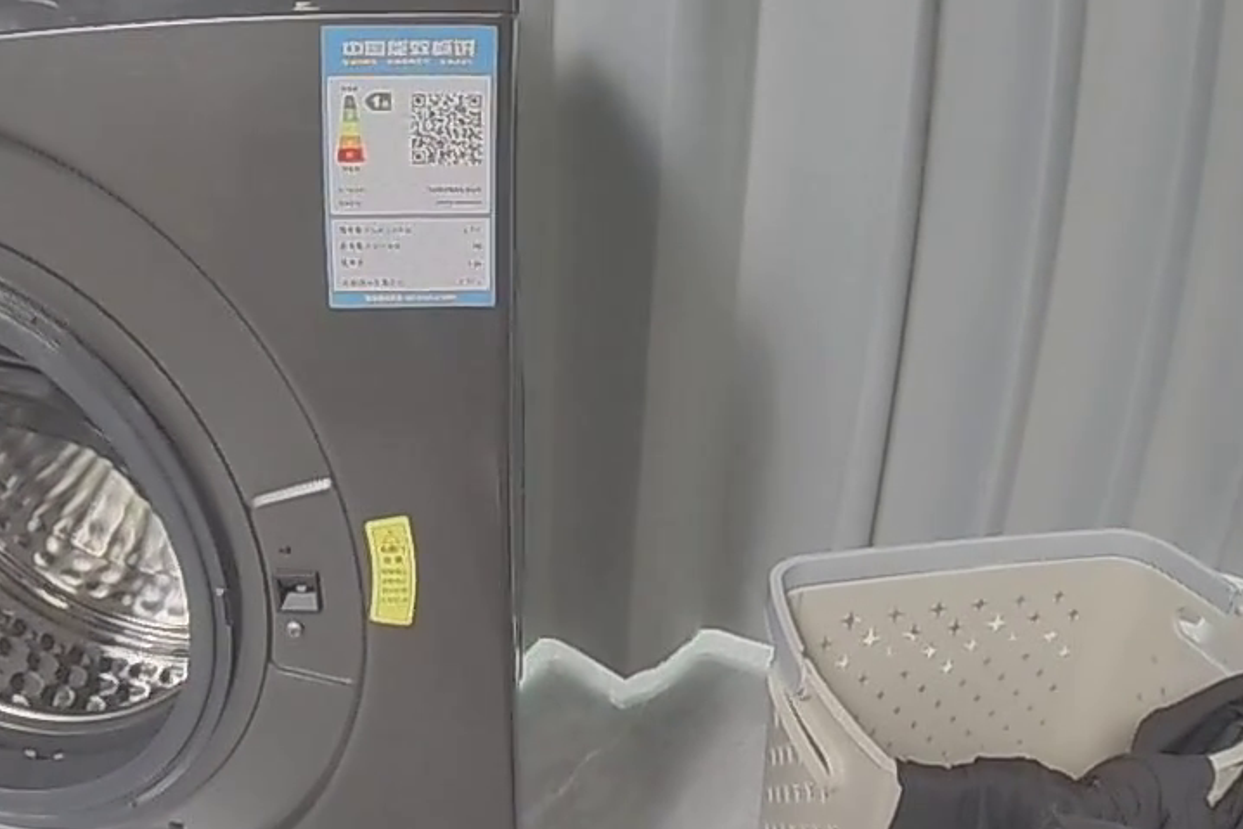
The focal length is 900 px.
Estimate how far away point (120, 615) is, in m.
0.661
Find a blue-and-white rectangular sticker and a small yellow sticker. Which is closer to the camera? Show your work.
Blue-and-white rectangular sticker: pixel (405, 97), depth ≈ 33.0 cm
Small yellow sticker: pixel (393, 558), depth ≈ 39.1 cm
Depths: 33.0 < 39.1
Closer to the camera: blue-and-white rectangular sticker
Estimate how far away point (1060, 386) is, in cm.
104.9
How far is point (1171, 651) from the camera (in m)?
0.668
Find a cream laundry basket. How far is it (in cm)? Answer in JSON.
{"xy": [994, 641], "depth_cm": 72.4}
